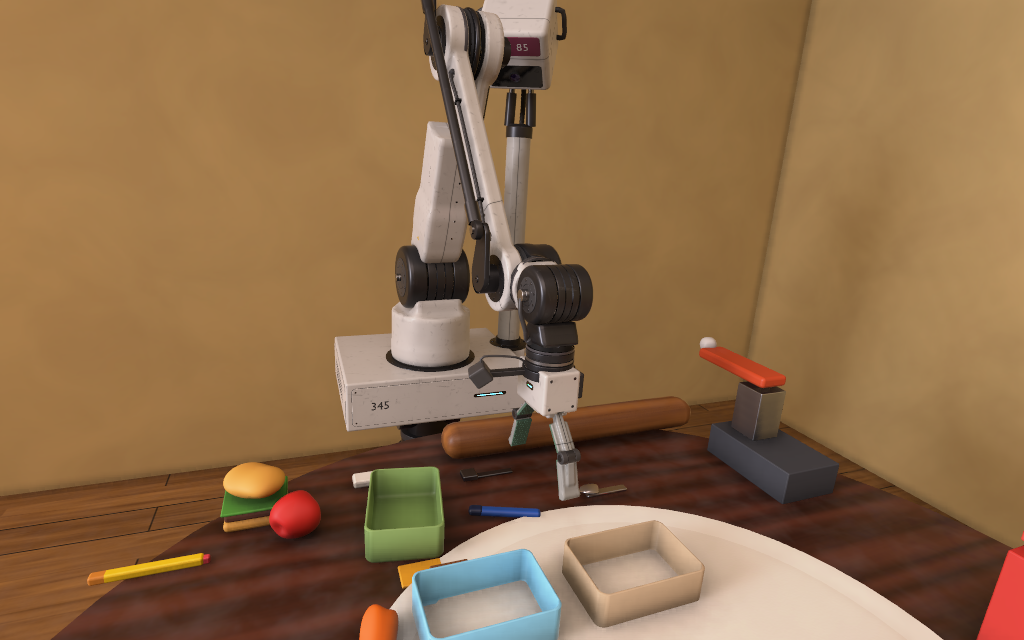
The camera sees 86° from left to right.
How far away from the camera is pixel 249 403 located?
2.053 m

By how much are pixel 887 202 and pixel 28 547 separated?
318.5 centimetres

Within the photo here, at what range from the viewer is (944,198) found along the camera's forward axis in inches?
78.26

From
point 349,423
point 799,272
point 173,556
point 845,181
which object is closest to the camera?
point 173,556

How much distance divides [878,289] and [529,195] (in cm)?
147.0

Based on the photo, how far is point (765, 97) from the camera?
2.498 metres

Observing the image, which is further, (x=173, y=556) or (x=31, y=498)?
(x=31, y=498)

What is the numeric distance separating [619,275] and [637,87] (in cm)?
78.9

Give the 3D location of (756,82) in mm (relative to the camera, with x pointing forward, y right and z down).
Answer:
(2459, 1096, -1064)

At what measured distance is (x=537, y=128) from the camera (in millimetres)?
2157

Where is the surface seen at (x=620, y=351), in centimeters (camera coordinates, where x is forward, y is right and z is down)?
(260.2, 51.5, 14.9)

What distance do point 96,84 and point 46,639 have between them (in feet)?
4.961

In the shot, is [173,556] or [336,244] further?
[336,244]

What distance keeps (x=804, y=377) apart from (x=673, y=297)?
2.345 ft

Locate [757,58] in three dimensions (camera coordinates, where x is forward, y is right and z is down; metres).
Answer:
(2.426, 1.086, -1.157)

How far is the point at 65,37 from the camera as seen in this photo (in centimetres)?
158.2

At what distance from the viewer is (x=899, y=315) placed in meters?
2.159

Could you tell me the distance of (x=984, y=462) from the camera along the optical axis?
191.3cm

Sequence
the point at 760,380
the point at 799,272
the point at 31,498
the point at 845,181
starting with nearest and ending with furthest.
the point at 760,380, the point at 31,498, the point at 845,181, the point at 799,272

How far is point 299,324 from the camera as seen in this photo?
2.039 m

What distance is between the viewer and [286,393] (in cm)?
209.2

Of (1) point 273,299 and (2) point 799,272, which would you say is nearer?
(1) point 273,299

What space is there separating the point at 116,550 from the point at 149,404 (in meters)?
0.501
